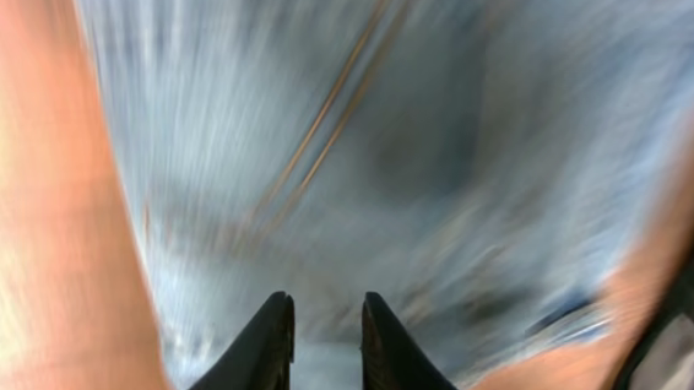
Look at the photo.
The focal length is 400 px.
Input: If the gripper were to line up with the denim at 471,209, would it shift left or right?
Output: right
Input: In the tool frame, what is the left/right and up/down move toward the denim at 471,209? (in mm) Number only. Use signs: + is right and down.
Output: 76, 38
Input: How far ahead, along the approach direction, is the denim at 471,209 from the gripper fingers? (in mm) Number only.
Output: 110
